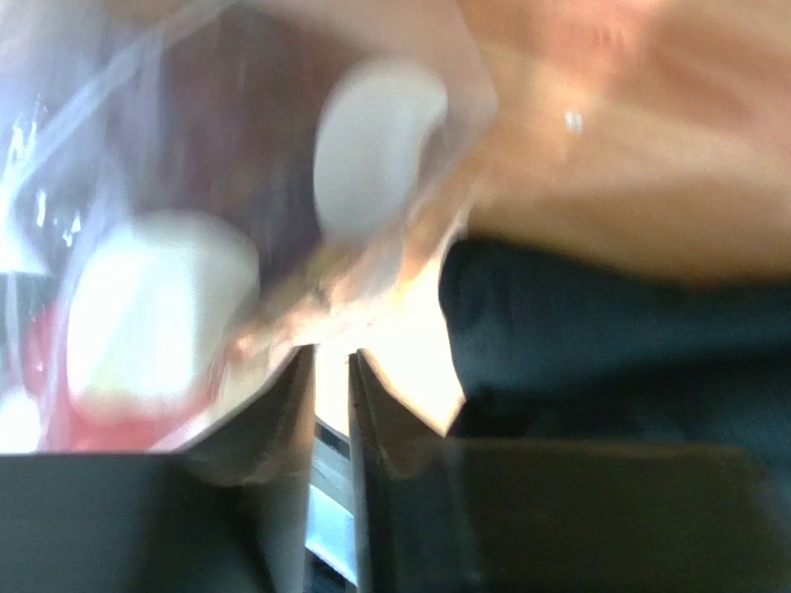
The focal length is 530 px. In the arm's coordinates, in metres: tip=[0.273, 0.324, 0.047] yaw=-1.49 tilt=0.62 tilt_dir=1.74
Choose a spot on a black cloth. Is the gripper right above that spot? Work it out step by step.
Black cloth: pixel (598, 355)
Spot straight below the gripper: (388, 281)
Error right in the image ~ 0.058 m
Error up in the image ~ 0.034 m (measured parallel to the ground, though from here the point appears below the landing spot)
Image right, in the arm's axes = (cos(yaw), sin(yaw)) = (cos(-1.49), sin(-1.49)) = (0.081, -0.997)
Image up, in the arm's axes = (-sin(yaw), cos(yaw)) = (0.997, 0.081)
Move = error right * image right + error up * image up = 0.058 * (0.081, -0.997) + 0.034 * (0.997, 0.081) = (0.039, -0.055) m
Goal = tip + move = (0.273, 0.324) + (0.039, -0.055) = (0.312, 0.269) m
Distance to move = sqrt(0.039**2 + (-0.055)**2) = 0.067 m
Lined up (within 0.02 m)? 0.067 >= 0.02, so no
